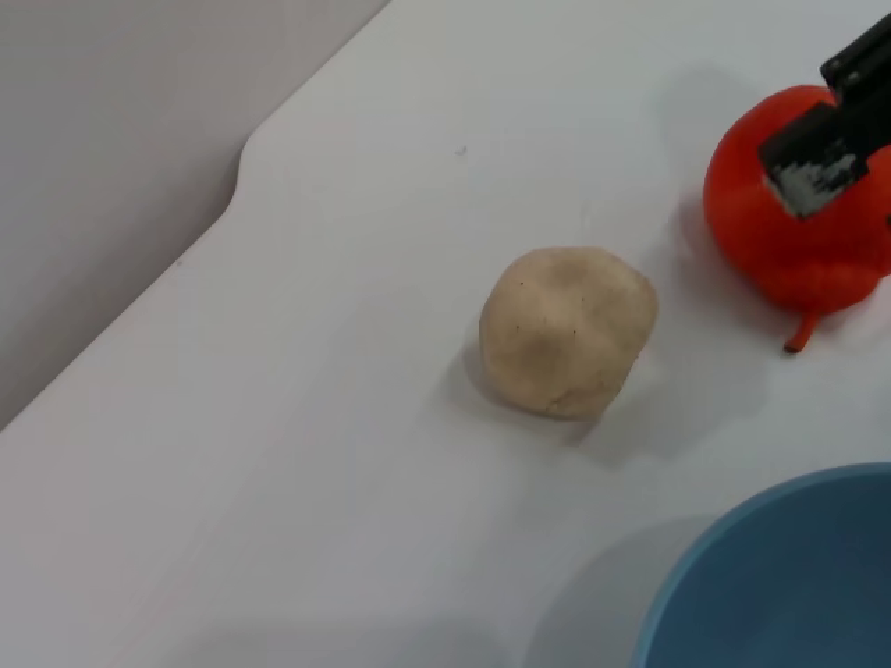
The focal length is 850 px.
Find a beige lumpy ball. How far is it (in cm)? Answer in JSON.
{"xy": [567, 320], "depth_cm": 27.8}
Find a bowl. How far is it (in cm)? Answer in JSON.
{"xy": [784, 585], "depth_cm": 23.3}
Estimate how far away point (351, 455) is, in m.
0.303
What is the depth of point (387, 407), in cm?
31.4
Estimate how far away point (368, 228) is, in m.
0.373
